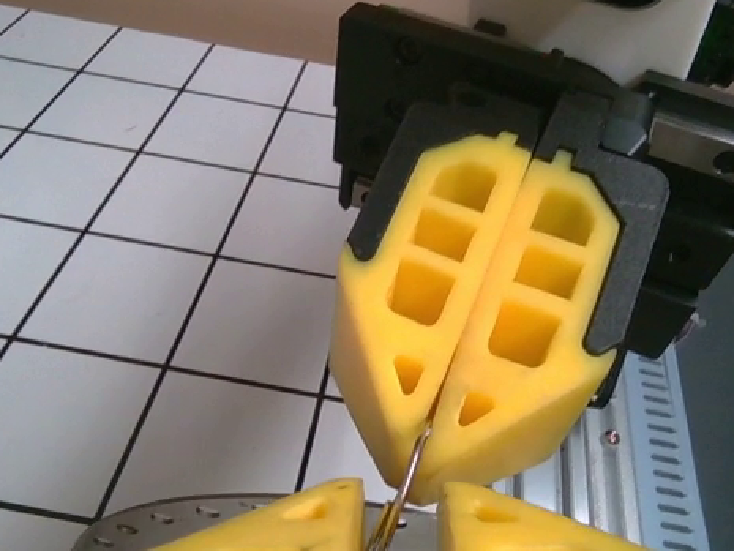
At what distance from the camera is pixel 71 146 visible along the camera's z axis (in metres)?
0.532

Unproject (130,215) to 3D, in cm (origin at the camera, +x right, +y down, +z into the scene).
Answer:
(-18.0, -4.6, 48.2)

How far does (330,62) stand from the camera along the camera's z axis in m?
0.719

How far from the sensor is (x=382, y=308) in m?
0.107

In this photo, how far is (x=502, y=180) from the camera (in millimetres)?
118

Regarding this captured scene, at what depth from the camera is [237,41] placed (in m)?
0.721

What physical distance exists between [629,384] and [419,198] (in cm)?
35.8

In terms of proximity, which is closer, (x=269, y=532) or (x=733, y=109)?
(x=269, y=532)

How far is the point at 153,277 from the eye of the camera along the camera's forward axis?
44.5cm

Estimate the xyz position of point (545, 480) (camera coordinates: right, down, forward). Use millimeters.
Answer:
(107, 123, 367)

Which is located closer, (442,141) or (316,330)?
(442,141)

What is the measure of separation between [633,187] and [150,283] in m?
0.382

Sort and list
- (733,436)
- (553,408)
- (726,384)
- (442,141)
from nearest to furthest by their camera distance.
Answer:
(553,408) < (442,141) < (733,436) < (726,384)

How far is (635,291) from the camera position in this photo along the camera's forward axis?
108mm

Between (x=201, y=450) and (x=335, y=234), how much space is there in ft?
0.650

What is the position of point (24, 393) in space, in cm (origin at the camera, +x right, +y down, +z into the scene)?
(-20.3, 7.0, 37.5)

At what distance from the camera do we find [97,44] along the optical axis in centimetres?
64.1

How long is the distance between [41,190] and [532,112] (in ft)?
1.523

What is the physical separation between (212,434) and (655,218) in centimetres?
31.1

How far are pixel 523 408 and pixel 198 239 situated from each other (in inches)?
15.95

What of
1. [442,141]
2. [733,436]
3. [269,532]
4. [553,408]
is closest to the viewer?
[269,532]

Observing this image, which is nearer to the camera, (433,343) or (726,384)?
(433,343)

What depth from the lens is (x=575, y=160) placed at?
119 millimetres
